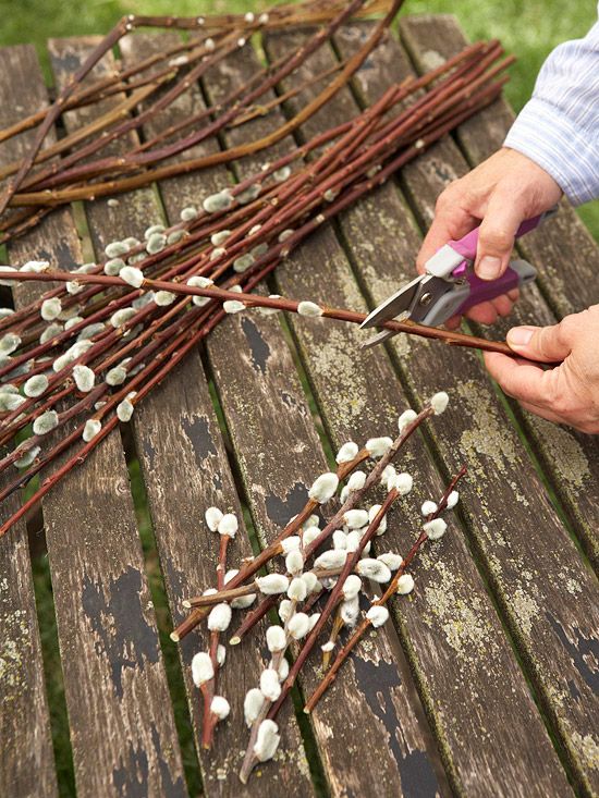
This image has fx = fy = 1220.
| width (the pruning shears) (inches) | 2.1 |
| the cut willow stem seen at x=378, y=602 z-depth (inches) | 35.6 |
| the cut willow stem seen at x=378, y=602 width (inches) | 0.2 |
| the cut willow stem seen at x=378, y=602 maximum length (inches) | 8.4 |
